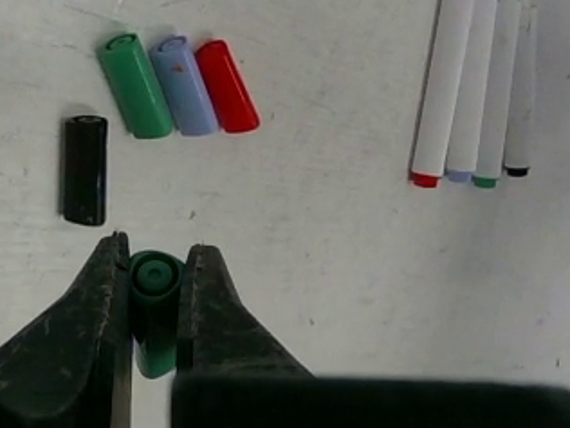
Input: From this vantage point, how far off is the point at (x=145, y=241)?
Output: About 9.1 inches
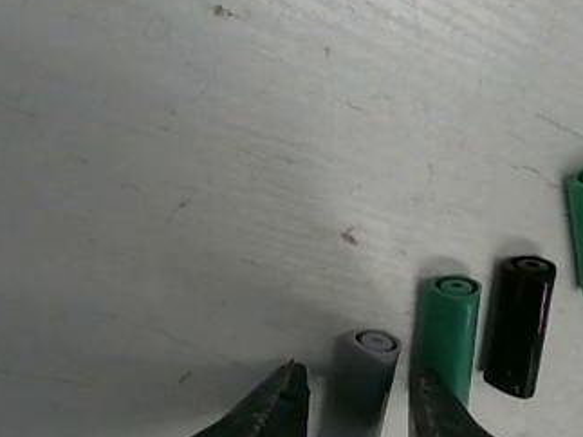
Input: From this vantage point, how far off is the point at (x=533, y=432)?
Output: About 6.8 inches
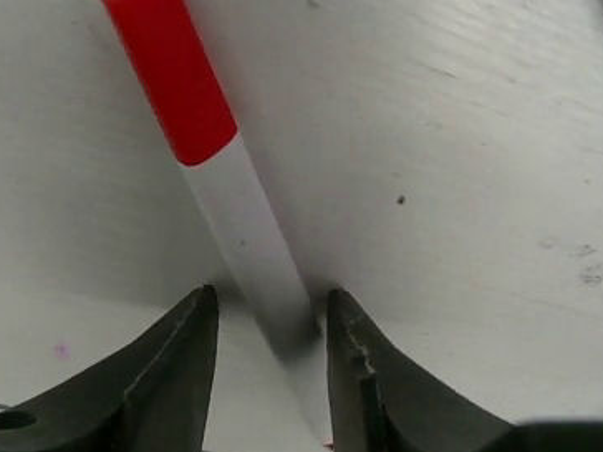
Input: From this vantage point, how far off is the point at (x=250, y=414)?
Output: About 6.9 inches
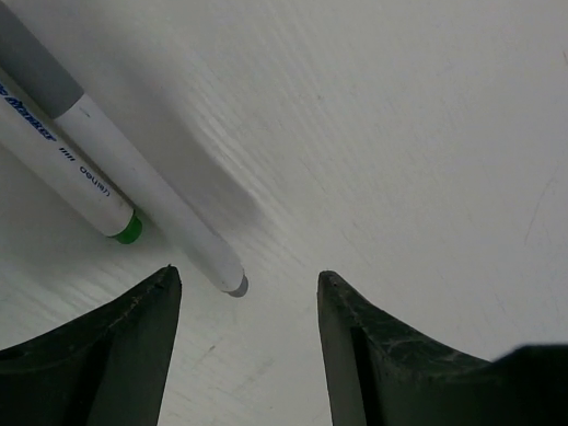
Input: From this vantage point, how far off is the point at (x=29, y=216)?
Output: About 5.3 inches
